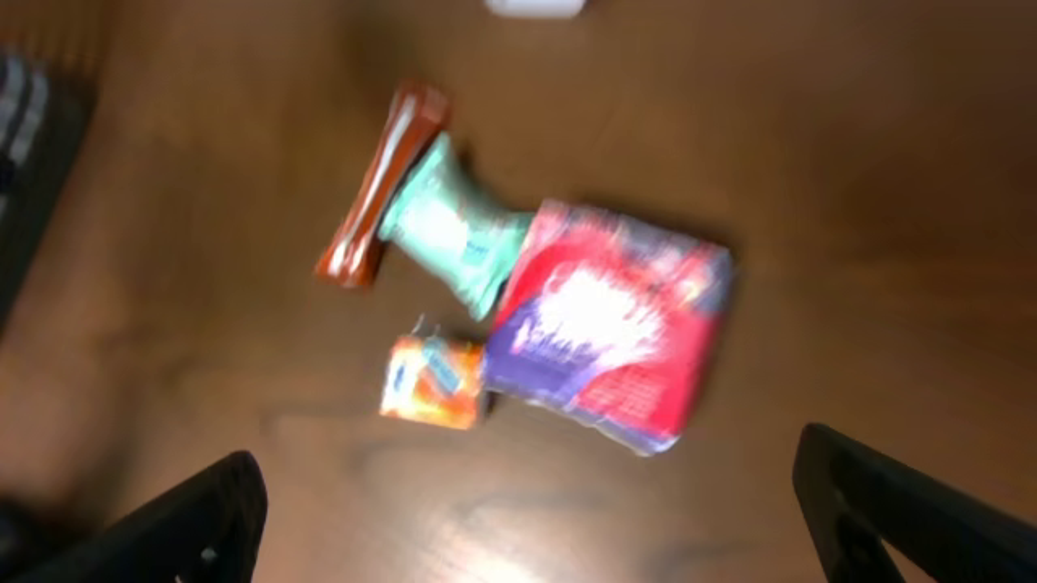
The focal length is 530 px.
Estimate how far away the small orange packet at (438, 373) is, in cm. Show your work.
True size ≈ 5.9 cm
Edge pixels: (429, 424), (444, 341)
Size in pixels = √((444 - 429)² + (424 - 341)²) = 84 px
Distance = focal length × true size / size in pixels = 530 × 5.9 / 84 = 37.2 cm
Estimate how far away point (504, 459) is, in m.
0.382
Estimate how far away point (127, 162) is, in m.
0.542
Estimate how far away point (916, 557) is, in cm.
6.8
